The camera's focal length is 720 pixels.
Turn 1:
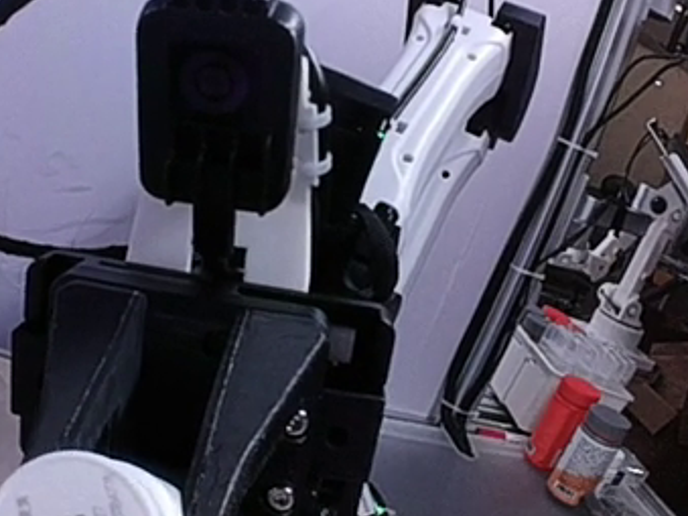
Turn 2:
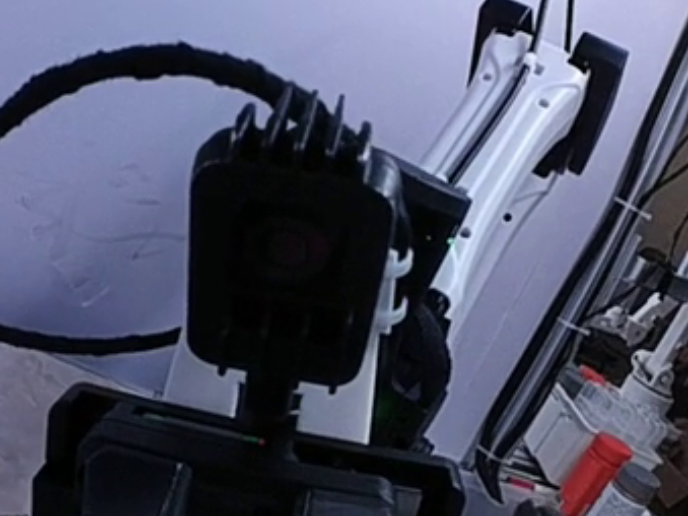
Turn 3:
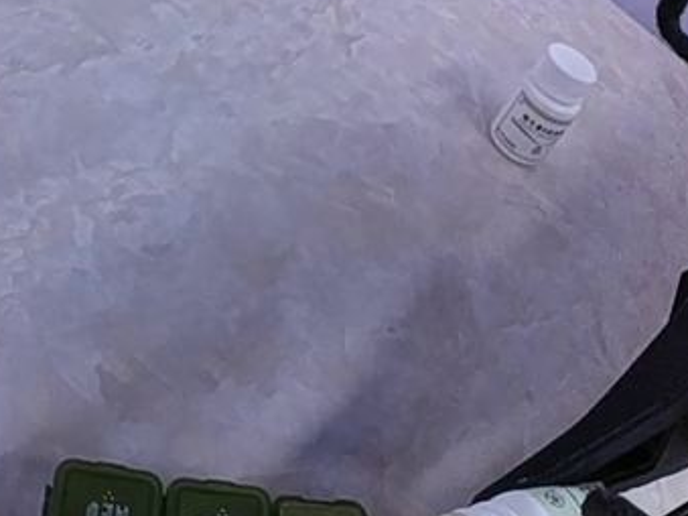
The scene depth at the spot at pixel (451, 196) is 12.8 inches.
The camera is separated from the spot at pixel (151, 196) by 10.3 inches.
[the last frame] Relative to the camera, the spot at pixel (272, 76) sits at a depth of 13.0 inches.
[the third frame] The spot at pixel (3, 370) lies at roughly 7.9 inches from the camera.
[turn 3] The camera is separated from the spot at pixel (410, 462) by 9.3 inches.
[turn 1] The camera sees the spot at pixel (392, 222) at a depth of 12.4 inches.
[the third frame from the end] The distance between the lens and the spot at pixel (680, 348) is 126.8 inches.
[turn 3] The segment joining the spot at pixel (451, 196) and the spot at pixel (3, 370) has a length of 8.2 inches.
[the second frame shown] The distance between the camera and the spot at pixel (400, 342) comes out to 10.3 inches.
